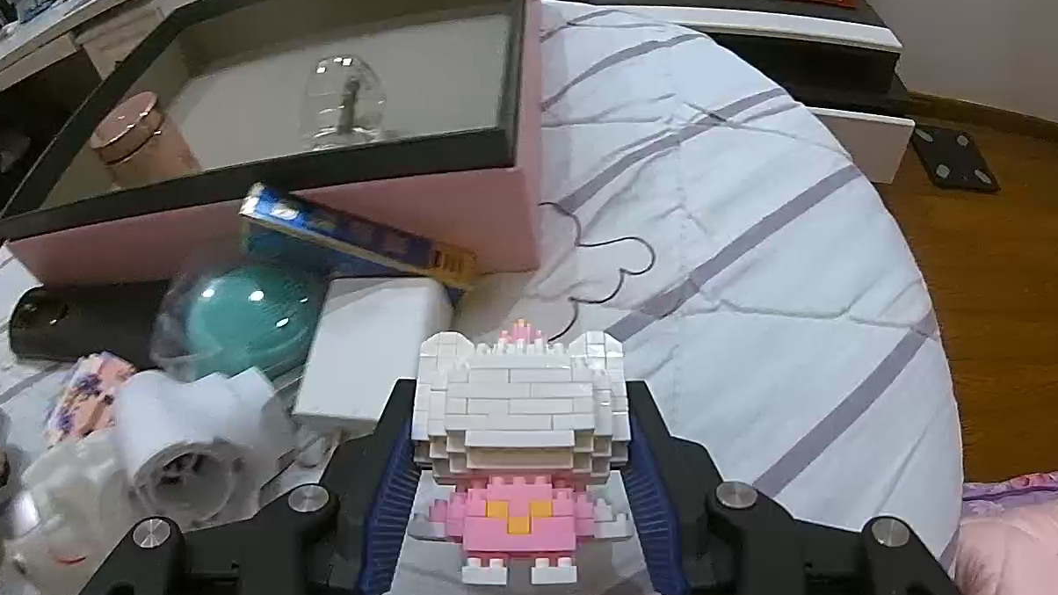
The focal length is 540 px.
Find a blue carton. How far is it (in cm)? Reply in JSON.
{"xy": [361, 235], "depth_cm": 17.0}
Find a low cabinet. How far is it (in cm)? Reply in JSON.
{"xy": [792, 29], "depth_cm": 89.1}
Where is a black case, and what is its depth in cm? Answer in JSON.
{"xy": [80, 323], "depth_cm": 19.3}
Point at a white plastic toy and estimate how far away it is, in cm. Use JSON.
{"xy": [177, 442], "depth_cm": 11.7}
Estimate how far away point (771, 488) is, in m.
0.13
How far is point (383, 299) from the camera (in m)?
0.17
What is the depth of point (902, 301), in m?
0.16
